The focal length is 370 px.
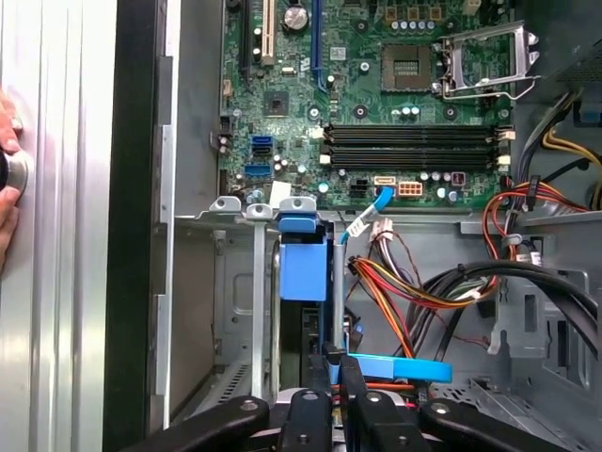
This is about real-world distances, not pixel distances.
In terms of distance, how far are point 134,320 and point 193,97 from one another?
0.540 feet

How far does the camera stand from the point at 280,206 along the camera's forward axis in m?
0.174

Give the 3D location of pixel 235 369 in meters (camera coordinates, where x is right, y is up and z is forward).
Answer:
(-0.052, -0.112, 0.298)

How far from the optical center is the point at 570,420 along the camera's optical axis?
23.7cm

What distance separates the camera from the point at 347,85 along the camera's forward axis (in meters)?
0.319

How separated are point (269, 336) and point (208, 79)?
0.691 ft

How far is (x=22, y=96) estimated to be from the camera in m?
0.350

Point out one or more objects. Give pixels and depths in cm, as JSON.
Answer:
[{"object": "disk", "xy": [303, 268], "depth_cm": 17.4}, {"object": "green motherboard", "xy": [376, 93], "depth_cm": 31.8}]

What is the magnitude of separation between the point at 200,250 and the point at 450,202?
0.679 feet

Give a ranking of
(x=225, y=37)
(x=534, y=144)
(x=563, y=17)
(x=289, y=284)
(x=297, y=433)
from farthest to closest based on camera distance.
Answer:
(x=225, y=37), (x=534, y=144), (x=563, y=17), (x=289, y=284), (x=297, y=433)

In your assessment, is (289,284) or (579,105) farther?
(579,105)

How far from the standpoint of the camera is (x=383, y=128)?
0.313 m

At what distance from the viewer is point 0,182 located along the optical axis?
1.069 ft

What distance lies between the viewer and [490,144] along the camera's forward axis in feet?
0.997

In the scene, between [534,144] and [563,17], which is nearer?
[563,17]

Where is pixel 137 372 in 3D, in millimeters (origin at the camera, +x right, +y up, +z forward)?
(-71, -61, 160)

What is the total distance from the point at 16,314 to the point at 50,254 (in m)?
0.064

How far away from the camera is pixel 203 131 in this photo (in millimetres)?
284
